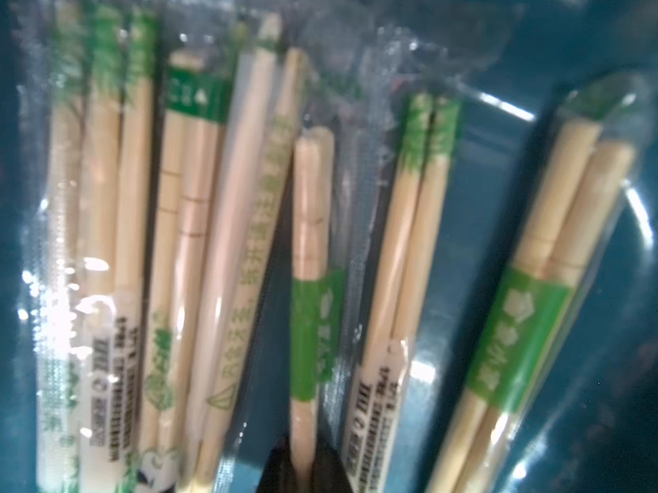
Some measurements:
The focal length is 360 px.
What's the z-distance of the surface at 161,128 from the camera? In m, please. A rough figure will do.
approximately 0.07 metres

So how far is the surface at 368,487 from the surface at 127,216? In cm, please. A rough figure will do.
approximately 8 centimetres

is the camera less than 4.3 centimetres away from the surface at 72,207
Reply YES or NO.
NO

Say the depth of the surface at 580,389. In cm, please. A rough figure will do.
approximately 8 centimetres

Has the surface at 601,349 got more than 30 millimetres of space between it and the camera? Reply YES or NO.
YES

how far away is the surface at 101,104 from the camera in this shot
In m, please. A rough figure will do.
approximately 0.06 metres

